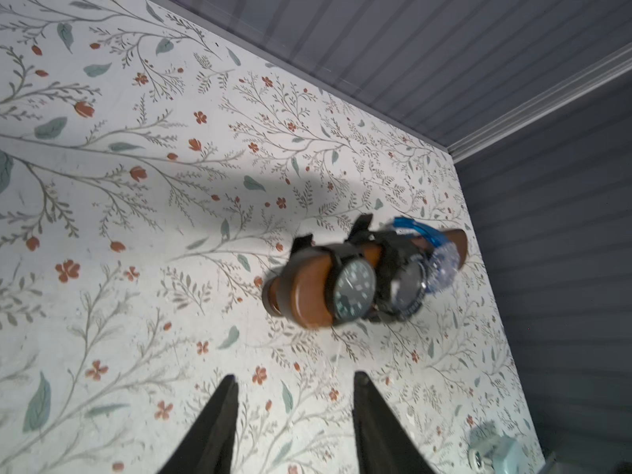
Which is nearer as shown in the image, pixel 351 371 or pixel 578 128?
pixel 351 371

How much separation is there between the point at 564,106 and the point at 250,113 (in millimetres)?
745

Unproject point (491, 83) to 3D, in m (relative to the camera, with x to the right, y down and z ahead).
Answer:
(0.384, -0.318, 0.628)

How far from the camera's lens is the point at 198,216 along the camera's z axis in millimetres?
279

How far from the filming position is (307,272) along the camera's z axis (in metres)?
0.155

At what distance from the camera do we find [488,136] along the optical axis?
0.781 m

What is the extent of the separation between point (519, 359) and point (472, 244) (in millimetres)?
279

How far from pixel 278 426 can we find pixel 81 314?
0.209 metres

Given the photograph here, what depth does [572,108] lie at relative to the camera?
2.186 ft

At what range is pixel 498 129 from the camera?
2.505 ft

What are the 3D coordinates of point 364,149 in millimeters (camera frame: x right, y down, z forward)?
(90, -157, 522)

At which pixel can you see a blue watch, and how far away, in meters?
(443, 262), 0.236 meters

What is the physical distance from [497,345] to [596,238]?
0.290 meters

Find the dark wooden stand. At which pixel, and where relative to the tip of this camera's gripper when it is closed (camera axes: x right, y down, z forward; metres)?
(305, 296), offset (0.003, -0.018, 0.060)

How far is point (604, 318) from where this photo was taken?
0.601 metres

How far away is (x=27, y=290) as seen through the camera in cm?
17.9

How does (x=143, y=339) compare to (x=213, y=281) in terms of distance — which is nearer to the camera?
(x=143, y=339)

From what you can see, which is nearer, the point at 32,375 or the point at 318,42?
the point at 32,375

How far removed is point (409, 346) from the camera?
1.445ft
